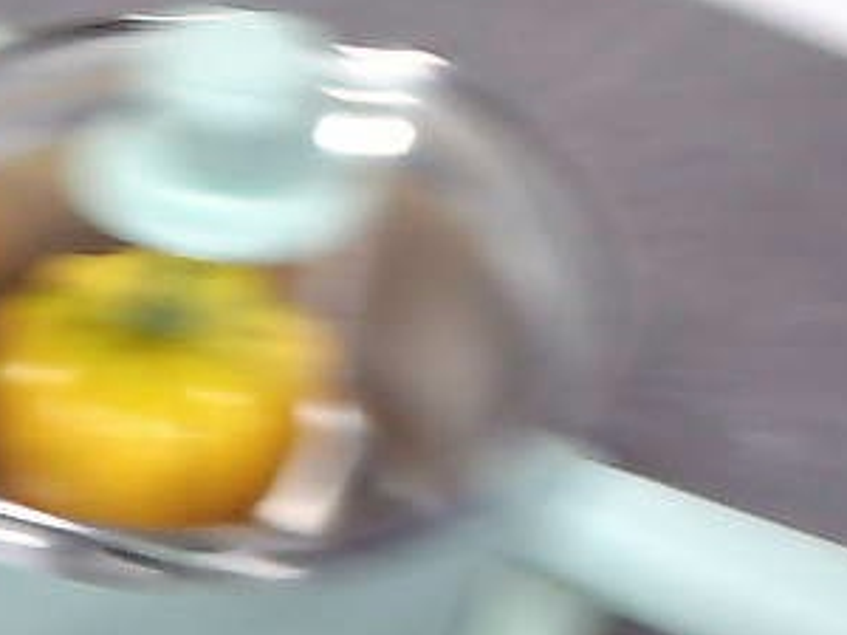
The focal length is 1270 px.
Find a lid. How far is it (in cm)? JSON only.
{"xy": [199, 289], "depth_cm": 29.0}
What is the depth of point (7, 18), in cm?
56.7
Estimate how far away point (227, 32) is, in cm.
22.2
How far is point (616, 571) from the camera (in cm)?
25.4
